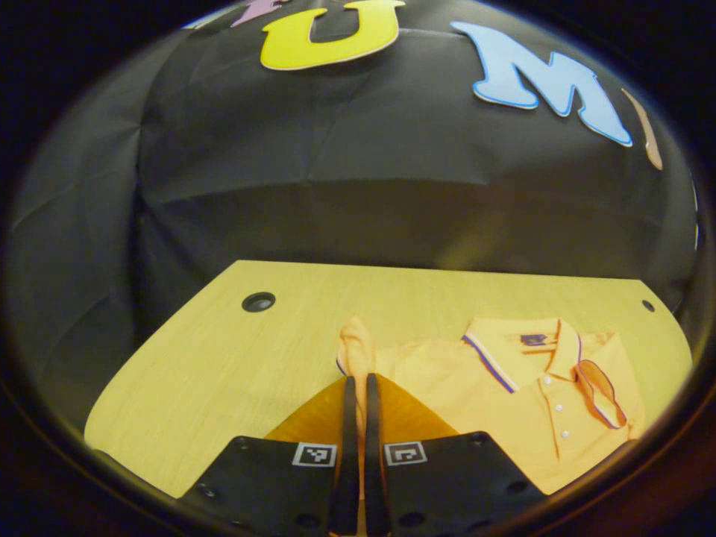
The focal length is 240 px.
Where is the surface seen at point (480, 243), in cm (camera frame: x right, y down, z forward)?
(20.6, -4.9, 36.2)

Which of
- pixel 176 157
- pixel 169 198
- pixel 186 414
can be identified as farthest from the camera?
pixel 169 198

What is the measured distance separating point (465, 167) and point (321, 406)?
0.38 m

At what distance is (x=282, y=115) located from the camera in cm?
31.8

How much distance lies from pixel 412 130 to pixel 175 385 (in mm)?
503

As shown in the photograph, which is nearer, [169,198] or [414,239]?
[414,239]

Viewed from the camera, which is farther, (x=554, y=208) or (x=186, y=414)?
(x=554, y=208)

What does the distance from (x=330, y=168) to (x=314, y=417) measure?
0.37m

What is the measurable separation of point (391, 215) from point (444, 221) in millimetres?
86

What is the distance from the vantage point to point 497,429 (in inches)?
5.15

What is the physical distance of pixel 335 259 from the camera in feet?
1.42

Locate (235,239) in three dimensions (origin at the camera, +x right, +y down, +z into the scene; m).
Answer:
(-0.262, -0.071, 0.459)

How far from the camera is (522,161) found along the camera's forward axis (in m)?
0.28

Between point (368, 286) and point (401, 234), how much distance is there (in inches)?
4.42

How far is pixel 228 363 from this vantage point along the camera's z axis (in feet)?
0.74

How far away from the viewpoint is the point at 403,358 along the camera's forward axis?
21.6 centimetres

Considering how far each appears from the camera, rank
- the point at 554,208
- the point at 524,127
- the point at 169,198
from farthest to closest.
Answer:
1. the point at 169,198
2. the point at 554,208
3. the point at 524,127

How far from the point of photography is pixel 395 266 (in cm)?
41.7

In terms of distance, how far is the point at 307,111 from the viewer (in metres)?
0.31

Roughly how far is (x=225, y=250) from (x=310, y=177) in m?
0.28

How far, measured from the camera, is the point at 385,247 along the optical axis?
40.2 centimetres

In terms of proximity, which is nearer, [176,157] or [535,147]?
[535,147]

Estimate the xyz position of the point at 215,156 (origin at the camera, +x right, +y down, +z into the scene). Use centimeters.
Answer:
(-28.8, -26.1, 37.1)
